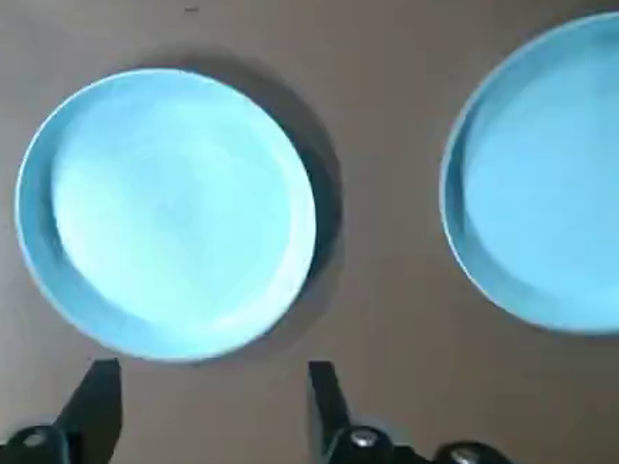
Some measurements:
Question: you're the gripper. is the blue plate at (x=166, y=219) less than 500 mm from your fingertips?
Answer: yes

